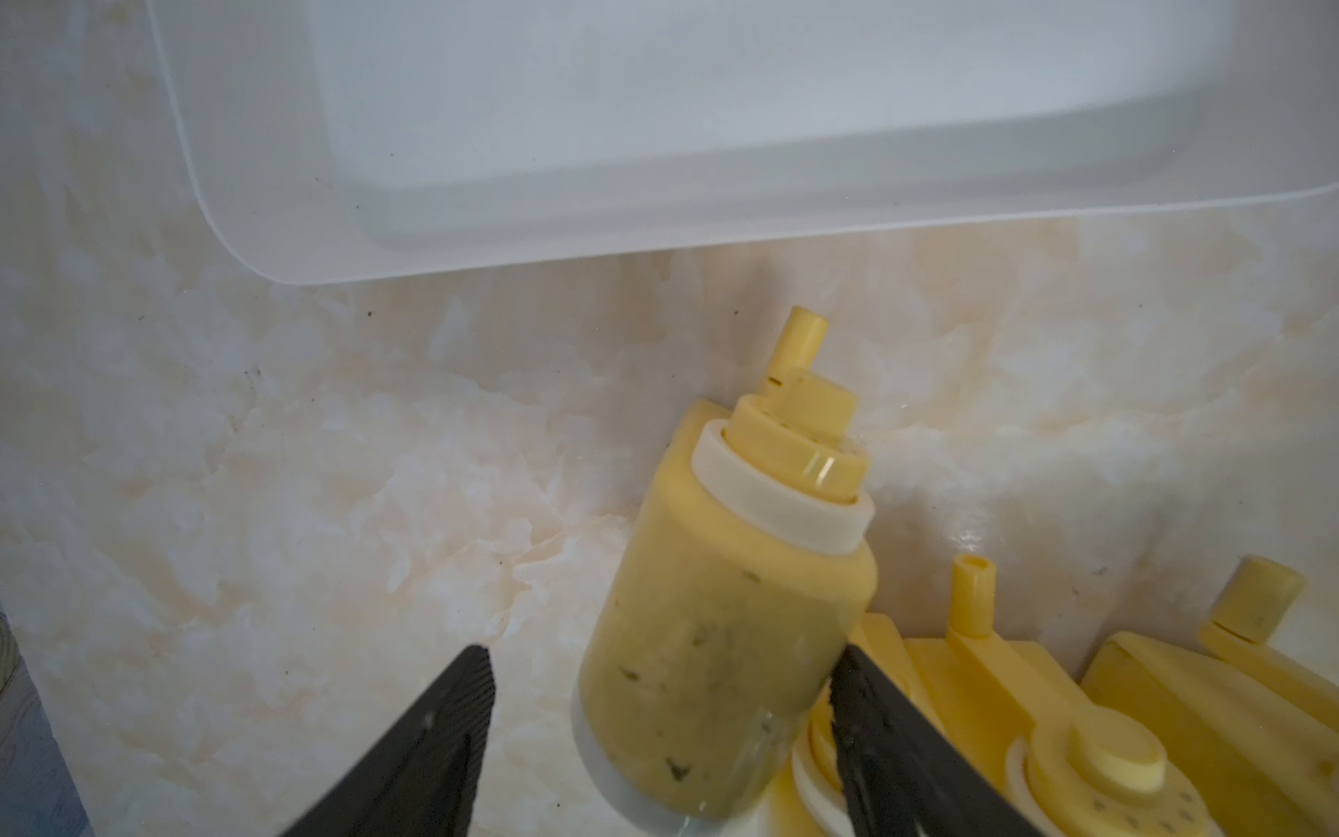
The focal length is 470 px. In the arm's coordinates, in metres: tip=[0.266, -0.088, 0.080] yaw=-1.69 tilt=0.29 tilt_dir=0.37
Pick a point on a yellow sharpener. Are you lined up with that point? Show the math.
Yellow sharpener: pixel (724, 595)
Spot straight below the gripper: (664, 674)
Gap right in the picture ≈ 0.011 m
Gap up in the picture ≈ 0.025 m
Picture right, in the arm's axes = (cos(yaw), sin(yaw)) = (cos(-1.69), sin(-1.69)) = (-0.119, -0.993)
Picture up, in the arm's axes = (-sin(yaw), cos(yaw)) = (0.993, -0.119)
Move = gap right × picture right + gap up × picture up = 0.011 × (-0.119, -0.993) + 0.025 × (0.993, -0.119) = (0.024, -0.014) m
Target = tip + move = (0.266, -0.088) + (0.024, -0.014) = (0.290, -0.102) m
Length of the move = √(0.024² + (-0.014)²) = 0.028 m
Lined up (within 0.02 m)? 0.028 ≥ 0.02, so no
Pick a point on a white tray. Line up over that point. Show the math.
White tray: pixel (651, 144)
Spot straight below the gripper: (664, 674)
Gap right in the picture ≈ -0.013 m
Gap up in the picture ≈ 0.111 m
Picture right, in the arm's axes = (cos(yaw), sin(yaw)) = (cos(-1.69), sin(-1.69)) = (-0.119, -0.993)
Picture up, in the arm's axes = (-sin(yaw), cos(yaw)) = (0.993, -0.119)
Move = gap right × picture right + gap up × picture up = -0.013 × (-0.119, -0.993) + 0.111 × (0.993, -0.119) = (0.112, 0.000) m
Target = tip + move = (0.266, -0.088) + (0.112, 0.000) = (0.378, -0.088) m
Length of the move = √(0.112² + 0.000²) = 0.112 m
Already lined up (within 0.02 m)? 0.112 ≥ 0.02, so no
